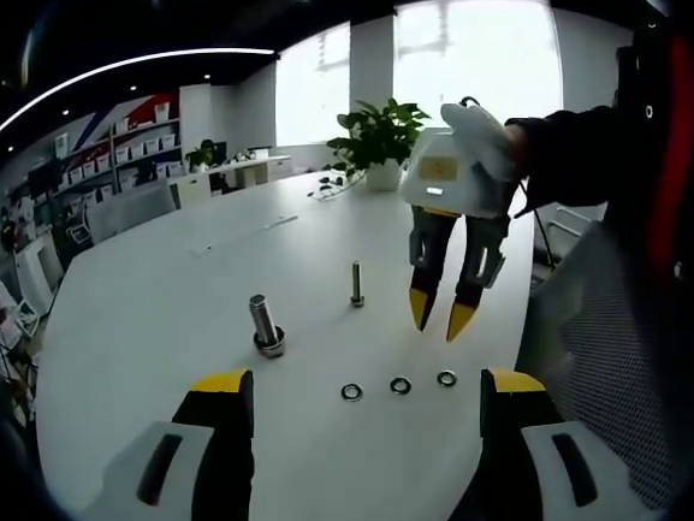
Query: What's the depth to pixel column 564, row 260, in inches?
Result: Approx. 10.4in
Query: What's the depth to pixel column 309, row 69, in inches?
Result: Approx. 120.1in
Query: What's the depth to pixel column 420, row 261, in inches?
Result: Approx. 8.9in
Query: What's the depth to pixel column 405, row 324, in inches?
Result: Approx. 11.3in
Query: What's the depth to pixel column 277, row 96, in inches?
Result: Approx. 143.9in
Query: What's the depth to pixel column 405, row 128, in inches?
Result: Approx. 30.6in
